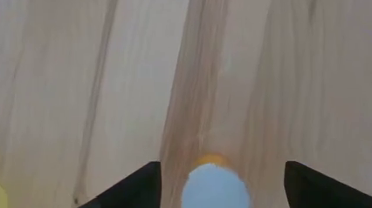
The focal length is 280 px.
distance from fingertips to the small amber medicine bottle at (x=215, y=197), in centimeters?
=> 0.9 cm
